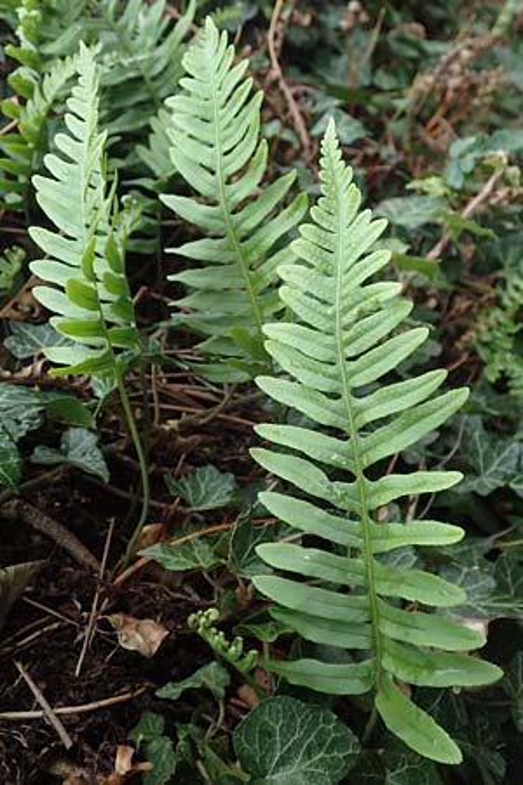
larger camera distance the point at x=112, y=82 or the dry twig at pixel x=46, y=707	The point at x=112, y=82
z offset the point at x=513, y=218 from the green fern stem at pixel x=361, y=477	272 millimetres
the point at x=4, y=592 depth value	614 millimetres
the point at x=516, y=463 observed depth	713 millimetres
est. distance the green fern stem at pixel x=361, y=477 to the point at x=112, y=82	318 millimetres
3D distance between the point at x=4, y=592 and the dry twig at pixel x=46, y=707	52 millimetres
